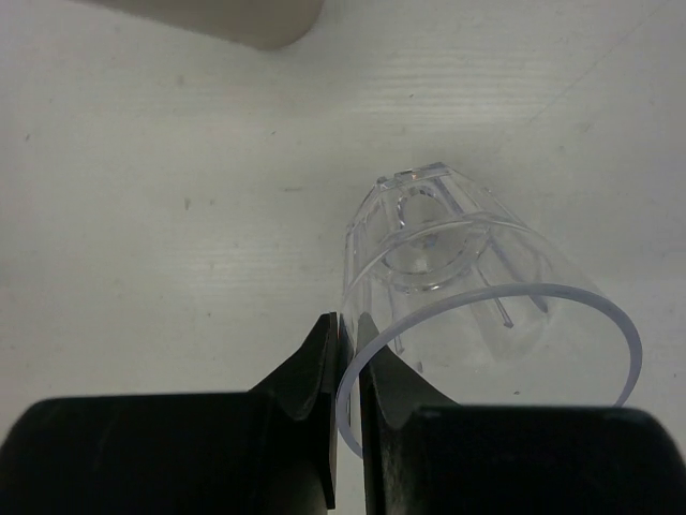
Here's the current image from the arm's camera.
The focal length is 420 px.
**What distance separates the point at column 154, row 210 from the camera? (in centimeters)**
Approx. 24.1cm

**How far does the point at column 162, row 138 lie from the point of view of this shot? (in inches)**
Approx. 9.0in

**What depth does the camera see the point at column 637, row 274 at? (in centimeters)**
Approx. 21.6cm

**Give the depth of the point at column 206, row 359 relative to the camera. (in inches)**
Approx. 10.4in

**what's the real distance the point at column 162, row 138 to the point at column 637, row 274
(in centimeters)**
Approx. 26.2cm

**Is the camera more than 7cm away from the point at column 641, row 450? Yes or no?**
No

